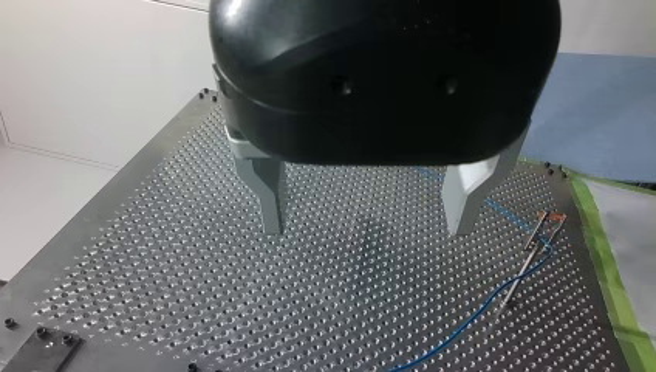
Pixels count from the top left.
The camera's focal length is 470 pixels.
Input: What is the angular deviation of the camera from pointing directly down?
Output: approx. 56 deg
